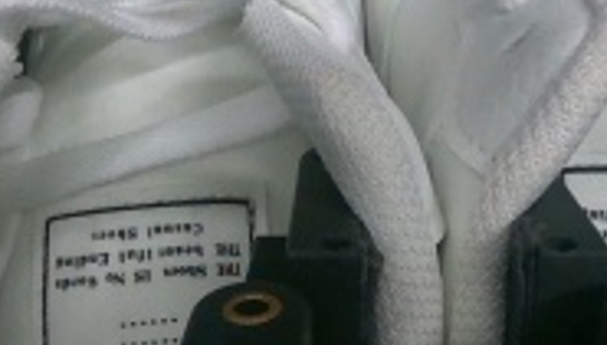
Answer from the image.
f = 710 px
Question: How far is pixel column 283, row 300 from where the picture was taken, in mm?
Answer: 75 mm

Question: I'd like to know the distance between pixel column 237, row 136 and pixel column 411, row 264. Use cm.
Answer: 5.7 cm

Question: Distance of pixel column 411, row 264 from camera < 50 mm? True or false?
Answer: false

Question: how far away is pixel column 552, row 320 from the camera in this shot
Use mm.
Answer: 79 mm

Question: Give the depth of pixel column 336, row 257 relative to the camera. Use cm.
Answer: 8.0 cm

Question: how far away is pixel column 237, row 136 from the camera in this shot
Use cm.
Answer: 13.5 cm

